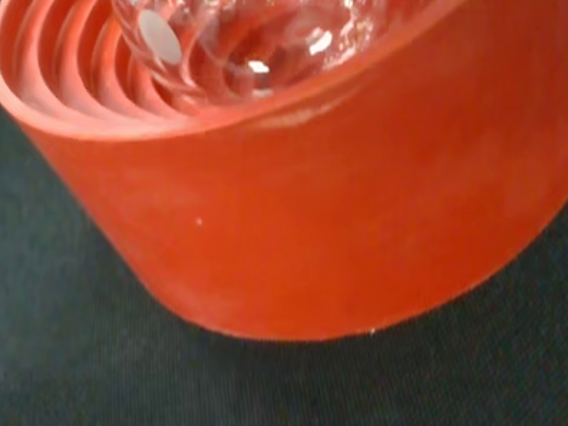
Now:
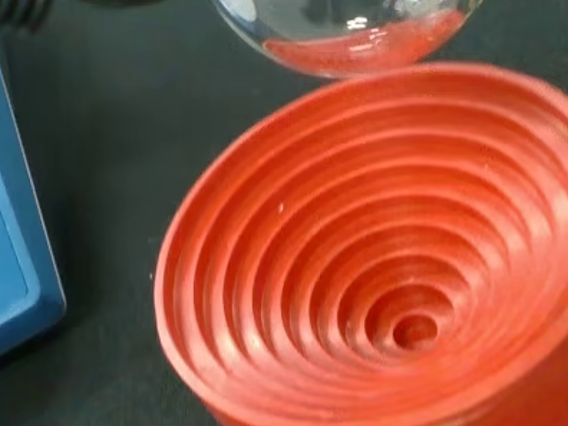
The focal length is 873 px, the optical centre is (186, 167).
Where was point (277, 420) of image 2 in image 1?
[93, 128]
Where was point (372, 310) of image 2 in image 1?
hidden
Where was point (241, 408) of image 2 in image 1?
[57, 120]
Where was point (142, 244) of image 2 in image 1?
hidden
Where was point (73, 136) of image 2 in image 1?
out of view
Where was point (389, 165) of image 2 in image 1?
out of view
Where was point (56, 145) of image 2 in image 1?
out of view
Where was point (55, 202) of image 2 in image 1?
out of view
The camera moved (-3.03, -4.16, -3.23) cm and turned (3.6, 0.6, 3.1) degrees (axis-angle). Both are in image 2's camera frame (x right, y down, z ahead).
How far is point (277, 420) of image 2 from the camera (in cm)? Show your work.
Same point in image 1: (93, 128)
Lens distortion: small
Corrected for the turn = (93, 128) rotated by (-3.6, -0.6, -3.1) degrees = (83, 188)
Shift in y = 188 - 420 = -232 px
Pixels from centre = 188 - 167 = 21 px
Depth = (focal length · move down - pixels from centre · move ahead) / shift = (873 · (-4.16) - 21 · (-3.23)) / (-232) = (-3631.68 - (-67.83)) / (-232) = -3563.85 / (-232) = 15.4 cm
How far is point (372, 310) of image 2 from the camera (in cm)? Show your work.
Same point in image 1: hidden, so can't triangulate
Depth ≈ 20.2 cm
